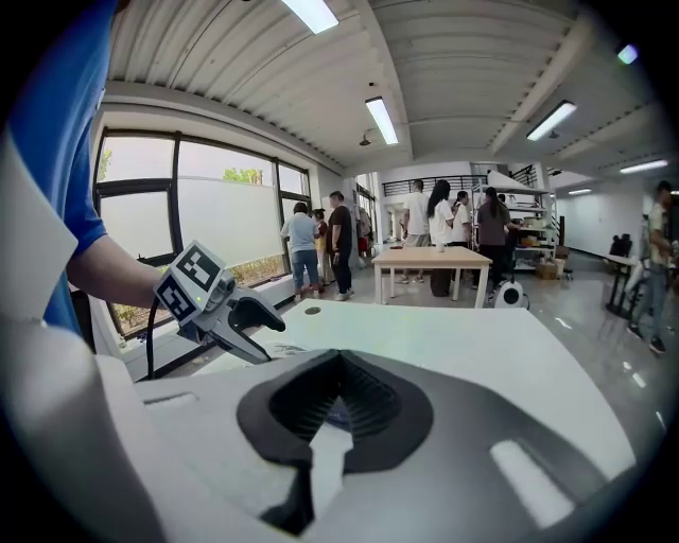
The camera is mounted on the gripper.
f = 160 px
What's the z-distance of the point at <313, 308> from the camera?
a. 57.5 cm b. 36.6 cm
a.
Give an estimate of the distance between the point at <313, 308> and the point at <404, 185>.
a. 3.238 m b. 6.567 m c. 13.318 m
b.
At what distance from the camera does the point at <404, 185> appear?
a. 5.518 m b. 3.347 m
a.
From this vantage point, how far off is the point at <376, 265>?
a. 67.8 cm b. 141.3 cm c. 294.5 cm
b.
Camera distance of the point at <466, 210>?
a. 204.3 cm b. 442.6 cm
a.
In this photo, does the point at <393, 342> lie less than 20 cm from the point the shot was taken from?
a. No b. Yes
a.
